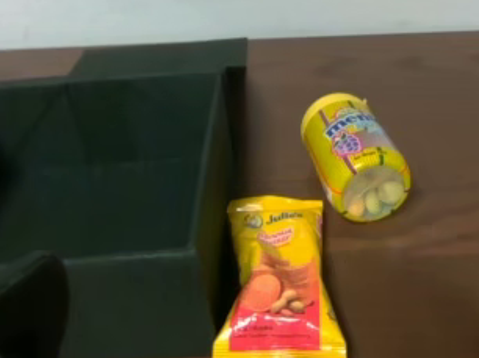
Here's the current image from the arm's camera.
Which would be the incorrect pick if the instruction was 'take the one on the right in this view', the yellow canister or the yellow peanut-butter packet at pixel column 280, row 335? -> the yellow peanut-butter packet
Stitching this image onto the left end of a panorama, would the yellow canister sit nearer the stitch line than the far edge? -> yes
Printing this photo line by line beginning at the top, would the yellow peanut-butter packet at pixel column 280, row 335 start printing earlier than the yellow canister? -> no
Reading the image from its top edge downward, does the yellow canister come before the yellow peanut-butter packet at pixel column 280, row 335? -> yes
